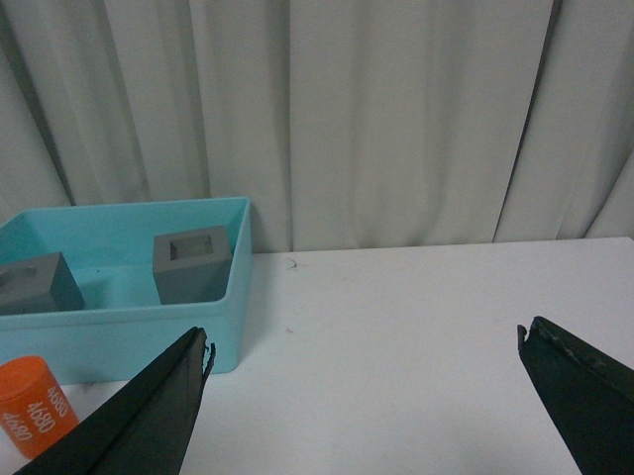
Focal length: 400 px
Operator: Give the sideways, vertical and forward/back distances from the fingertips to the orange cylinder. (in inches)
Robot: Left: 9.3 inches, then down: 8.4 inches, then forward: 5.0 inches.
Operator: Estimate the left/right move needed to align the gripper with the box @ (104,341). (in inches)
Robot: Left: 8.3 inches.
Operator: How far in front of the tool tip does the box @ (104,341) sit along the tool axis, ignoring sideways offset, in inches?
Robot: 7.8 inches.
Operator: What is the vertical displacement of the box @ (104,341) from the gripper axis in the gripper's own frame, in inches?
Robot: Down: 7.8 inches.
